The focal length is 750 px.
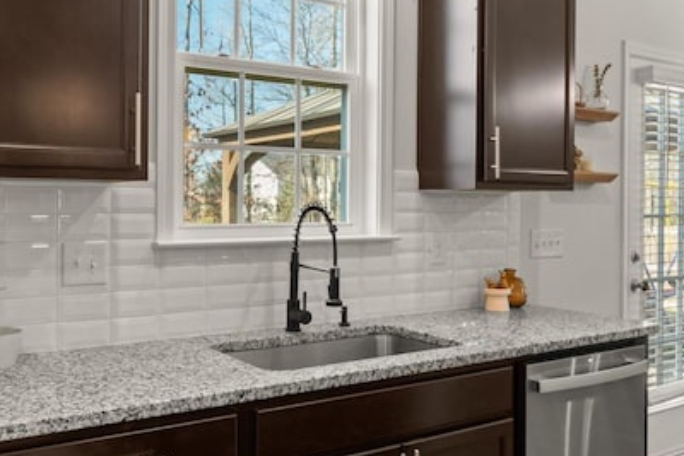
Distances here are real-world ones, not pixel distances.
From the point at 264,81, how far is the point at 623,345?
1580mm

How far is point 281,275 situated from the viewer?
2.67 meters

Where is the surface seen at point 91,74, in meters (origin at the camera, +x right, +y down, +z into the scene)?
(-0.63, -0.39, 1.87)

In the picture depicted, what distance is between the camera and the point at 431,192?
3.05 meters

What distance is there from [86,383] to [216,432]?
345 millimetres

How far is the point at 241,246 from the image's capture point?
101 inches

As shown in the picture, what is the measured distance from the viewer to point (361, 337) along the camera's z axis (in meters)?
2.70

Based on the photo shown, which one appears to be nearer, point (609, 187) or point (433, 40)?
point (433, 40)

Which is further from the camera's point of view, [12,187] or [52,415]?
[12,187]

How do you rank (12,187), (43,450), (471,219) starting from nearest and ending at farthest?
(43,450) → (12,187) → (471,219)

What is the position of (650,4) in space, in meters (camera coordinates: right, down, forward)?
(1.59, -1.16, 3.98)

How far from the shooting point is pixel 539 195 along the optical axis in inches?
137

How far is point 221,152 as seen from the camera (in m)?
2.62

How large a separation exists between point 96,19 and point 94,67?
122 millimetres

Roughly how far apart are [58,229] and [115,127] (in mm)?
452

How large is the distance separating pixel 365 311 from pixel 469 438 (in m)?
0.72

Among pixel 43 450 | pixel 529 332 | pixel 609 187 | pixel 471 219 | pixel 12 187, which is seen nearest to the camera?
pixel 43 450

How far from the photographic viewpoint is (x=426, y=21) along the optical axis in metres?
2.96

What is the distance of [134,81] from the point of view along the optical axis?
1938 millimetres

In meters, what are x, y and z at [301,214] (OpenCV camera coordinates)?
(-0.14, -0.05, 2.58)

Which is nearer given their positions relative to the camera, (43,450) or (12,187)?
(43,450)

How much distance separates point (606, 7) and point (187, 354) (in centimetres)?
274

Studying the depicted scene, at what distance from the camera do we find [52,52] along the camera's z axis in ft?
5.94
